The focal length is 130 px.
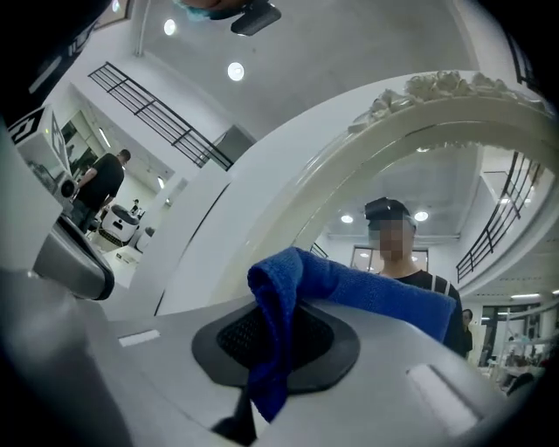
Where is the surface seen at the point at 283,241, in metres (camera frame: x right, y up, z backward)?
(0.004, -0.018, -0.145)

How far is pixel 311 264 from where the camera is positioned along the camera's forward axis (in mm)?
101

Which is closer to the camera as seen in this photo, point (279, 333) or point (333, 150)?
point (279, 333)

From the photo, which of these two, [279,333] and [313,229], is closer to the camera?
[279,333]

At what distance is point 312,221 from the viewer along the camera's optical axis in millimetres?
155

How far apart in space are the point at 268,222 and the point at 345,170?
0.11 meters

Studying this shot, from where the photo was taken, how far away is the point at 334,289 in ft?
0.33

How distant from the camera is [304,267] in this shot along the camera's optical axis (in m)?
0.10

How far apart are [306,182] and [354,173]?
66 mm

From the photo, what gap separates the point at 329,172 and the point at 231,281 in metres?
0.16

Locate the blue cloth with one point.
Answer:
[349, 289]

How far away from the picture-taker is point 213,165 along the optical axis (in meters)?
0.98

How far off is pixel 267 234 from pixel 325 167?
101mm

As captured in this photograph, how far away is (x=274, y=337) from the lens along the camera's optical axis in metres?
0.08

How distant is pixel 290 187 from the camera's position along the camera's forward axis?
6.23 inches

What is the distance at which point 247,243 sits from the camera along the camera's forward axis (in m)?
0.15

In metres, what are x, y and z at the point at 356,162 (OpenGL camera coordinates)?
(0.094, 0.077, -0.140)
